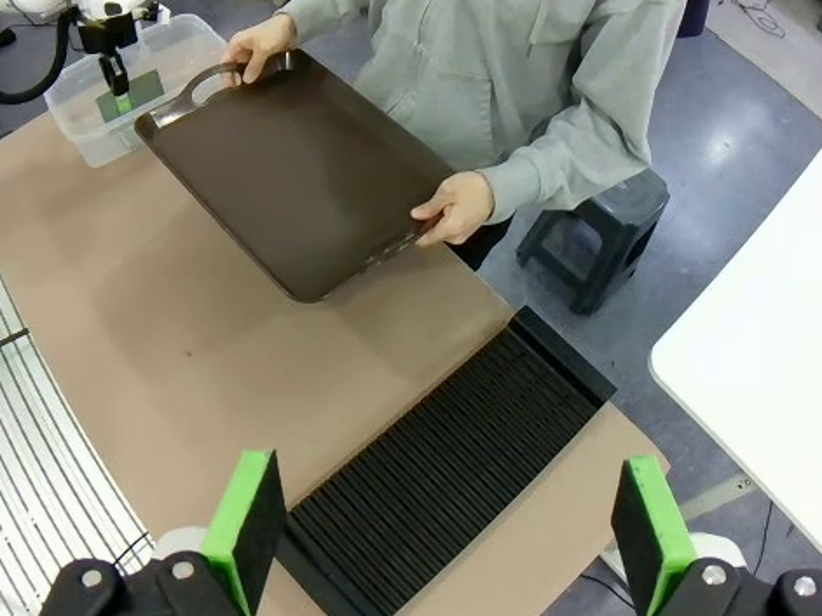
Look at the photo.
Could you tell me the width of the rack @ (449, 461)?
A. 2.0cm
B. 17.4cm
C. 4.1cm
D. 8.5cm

B

